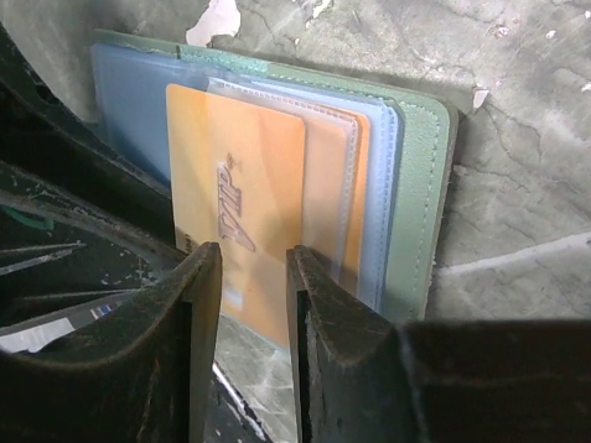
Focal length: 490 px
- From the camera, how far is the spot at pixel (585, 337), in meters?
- 0.035 meters
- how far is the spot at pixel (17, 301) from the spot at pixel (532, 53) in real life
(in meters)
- 0.174 meters
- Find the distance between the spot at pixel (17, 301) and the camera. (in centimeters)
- 16.9 centimeters
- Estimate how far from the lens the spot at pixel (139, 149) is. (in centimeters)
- 18.9 centimeters
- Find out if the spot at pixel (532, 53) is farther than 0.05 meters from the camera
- yes
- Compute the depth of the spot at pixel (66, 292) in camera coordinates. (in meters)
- 0.168 meters
